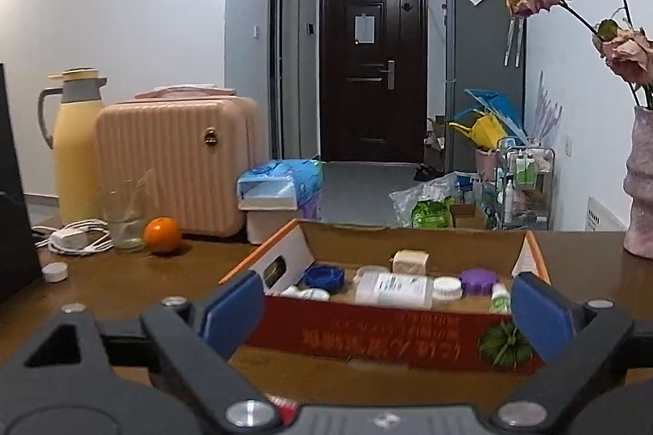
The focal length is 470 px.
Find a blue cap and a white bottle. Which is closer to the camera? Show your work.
Blue cap: at (324, 275), depth ≈ 57.5 cm
White bottle: at (394, 290), depth ≈ 48.6 cm
Comparison: 48.6 < 57.5
Closer to the camera: white bottle
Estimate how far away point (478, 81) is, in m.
3.123
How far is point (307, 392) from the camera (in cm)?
37.5
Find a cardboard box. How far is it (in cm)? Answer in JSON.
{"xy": [375, 333], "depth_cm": 40.9}
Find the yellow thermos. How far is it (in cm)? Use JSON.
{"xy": [73, 150], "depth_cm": 72.0}
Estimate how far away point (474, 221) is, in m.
2.484
